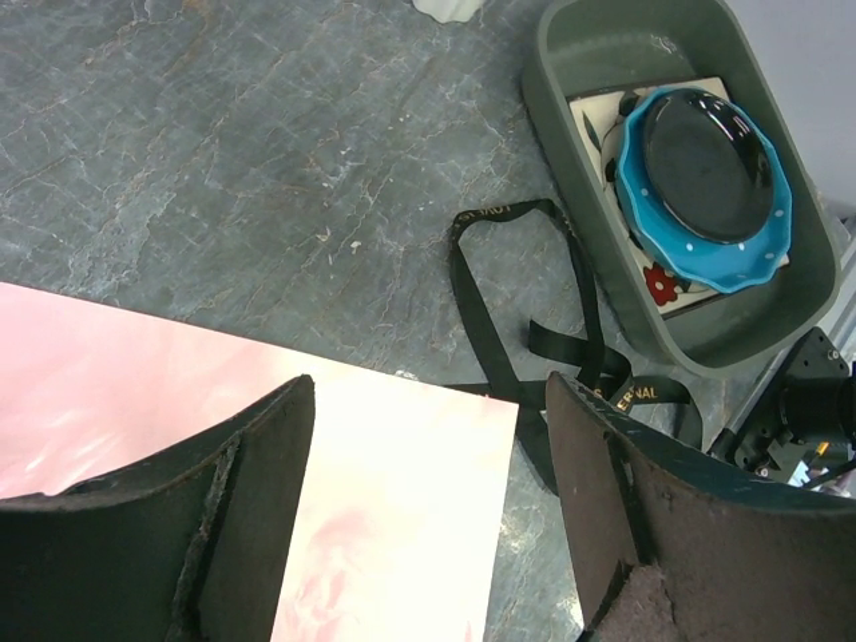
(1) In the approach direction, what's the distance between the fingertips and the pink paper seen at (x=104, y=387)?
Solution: About 9.6 centimeters, forward only.
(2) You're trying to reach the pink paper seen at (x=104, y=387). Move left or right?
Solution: left
